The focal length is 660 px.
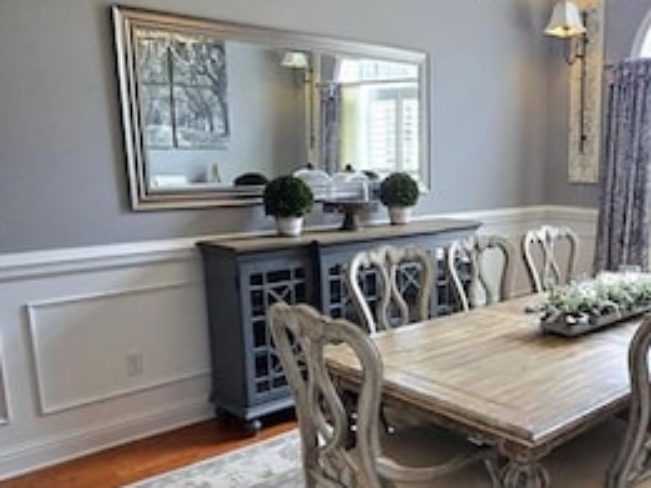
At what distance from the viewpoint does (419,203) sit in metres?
4.30

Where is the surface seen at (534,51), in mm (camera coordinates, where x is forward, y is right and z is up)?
(4815, 1598, 1466)

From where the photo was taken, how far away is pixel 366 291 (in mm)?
3714

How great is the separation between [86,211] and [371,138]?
1590 millimetres

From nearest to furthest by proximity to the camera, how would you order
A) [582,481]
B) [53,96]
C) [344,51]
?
[582,481] → [53,96] → [344,51]

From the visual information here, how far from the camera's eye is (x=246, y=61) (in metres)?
3.55

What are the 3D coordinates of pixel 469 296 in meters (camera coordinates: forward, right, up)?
(3.07, 0.70, -0.25)

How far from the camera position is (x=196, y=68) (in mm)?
3419

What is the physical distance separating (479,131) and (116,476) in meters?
3.05

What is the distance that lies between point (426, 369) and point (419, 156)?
8.20ft

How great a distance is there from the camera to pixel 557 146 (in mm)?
4875

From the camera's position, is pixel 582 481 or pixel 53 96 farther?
pixel 53 96

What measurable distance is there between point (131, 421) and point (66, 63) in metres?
1.65

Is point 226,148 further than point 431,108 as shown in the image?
No

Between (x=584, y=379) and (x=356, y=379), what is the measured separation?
66cm

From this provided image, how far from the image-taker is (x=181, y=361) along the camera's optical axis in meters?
3.55

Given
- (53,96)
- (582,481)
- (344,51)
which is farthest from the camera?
(344,51)

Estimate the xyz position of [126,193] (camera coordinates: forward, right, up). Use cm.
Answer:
(333, -85, 22)

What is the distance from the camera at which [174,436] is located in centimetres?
346

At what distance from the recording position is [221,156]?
139 inches

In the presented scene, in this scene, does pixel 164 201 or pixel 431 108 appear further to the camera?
pixel 431 108

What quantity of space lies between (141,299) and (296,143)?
112cm

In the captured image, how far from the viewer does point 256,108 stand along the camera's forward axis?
11.8ft
